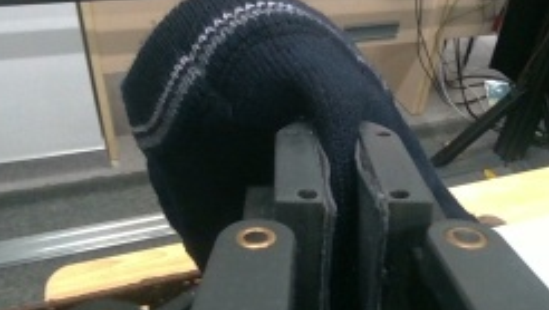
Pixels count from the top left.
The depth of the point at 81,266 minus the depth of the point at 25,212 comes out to -85 cm.
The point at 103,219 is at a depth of 140 cm.
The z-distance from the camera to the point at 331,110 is 9 cm.
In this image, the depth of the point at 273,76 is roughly 9 cm.
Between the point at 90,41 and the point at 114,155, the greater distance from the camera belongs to the point at 114,155.
